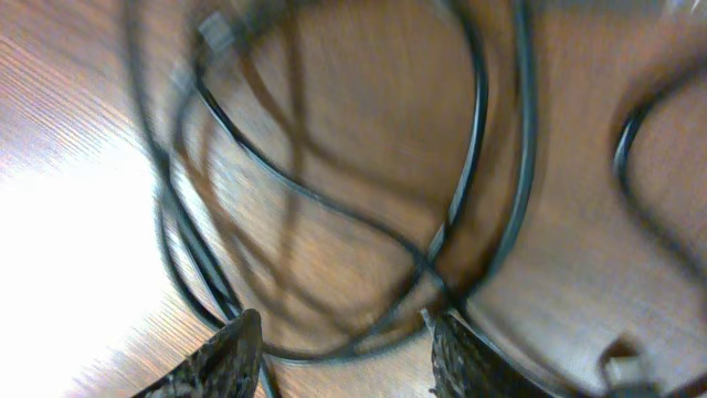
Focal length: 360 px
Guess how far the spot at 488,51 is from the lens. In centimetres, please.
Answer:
9.7
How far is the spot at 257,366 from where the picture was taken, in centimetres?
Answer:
9.2
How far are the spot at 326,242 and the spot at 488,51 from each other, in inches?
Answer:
2.9
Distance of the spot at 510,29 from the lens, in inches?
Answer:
3.7
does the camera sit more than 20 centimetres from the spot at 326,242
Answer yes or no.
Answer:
No
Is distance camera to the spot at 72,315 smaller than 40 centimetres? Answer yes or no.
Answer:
Yes
